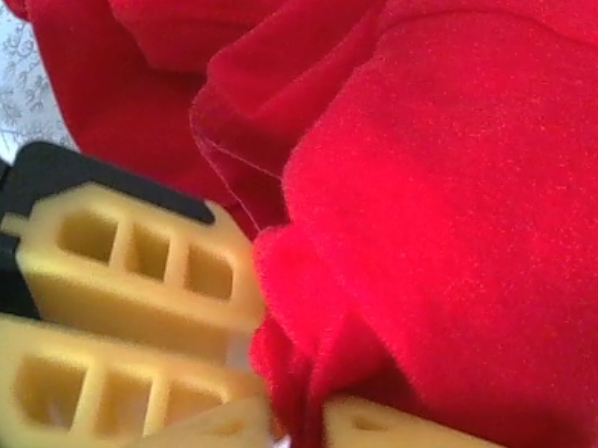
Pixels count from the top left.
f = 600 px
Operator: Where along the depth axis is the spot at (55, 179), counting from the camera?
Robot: 11.1 cm
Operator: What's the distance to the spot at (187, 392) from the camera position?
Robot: 10.1 cm
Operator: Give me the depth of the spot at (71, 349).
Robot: 9.5 cm
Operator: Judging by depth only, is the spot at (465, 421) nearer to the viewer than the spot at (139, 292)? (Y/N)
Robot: Y
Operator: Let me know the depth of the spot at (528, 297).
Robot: 8.1 cm
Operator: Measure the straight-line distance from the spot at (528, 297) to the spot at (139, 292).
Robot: 6.5 cm
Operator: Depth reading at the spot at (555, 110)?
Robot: 9.0 cm
